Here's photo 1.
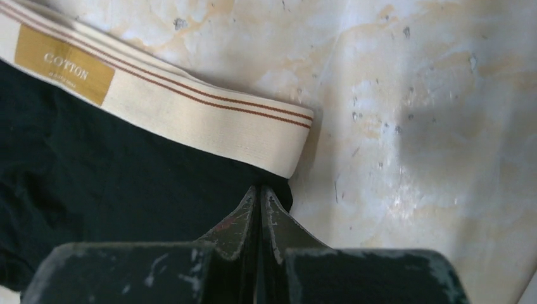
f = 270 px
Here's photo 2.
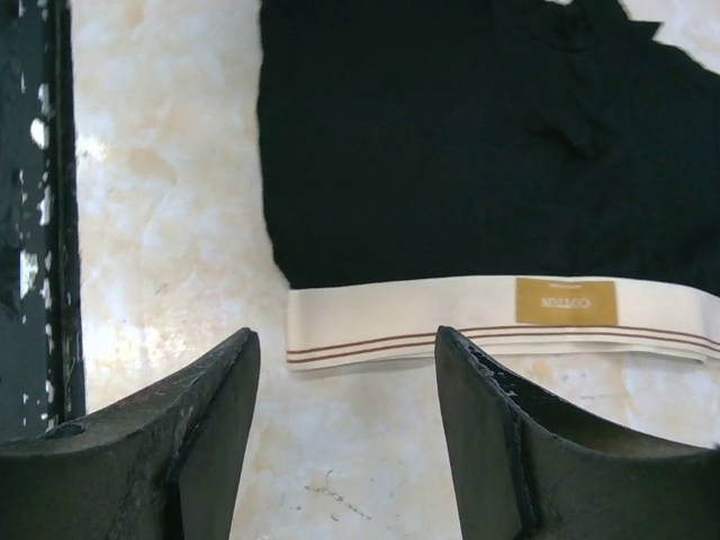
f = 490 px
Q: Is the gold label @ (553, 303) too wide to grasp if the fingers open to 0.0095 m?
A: yep
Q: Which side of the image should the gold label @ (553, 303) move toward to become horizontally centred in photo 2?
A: left
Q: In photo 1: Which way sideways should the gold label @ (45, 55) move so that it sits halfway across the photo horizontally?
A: right
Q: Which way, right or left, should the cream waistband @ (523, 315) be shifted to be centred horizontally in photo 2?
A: left
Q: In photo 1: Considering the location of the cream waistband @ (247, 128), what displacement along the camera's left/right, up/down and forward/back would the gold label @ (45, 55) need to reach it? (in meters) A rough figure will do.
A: right: 0.12 m; down: 0.04 m; back: 0.02 m
